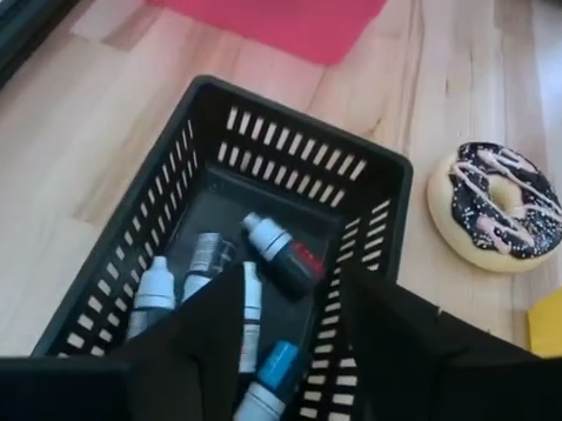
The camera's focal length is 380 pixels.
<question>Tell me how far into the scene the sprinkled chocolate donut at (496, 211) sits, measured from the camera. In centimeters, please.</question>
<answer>about 21.7 cm</answer>
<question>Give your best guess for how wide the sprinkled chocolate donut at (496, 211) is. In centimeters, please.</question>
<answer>about 7.9 cm</answer>
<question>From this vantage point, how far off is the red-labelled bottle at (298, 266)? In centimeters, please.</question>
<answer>about 18.6 cm</answer>
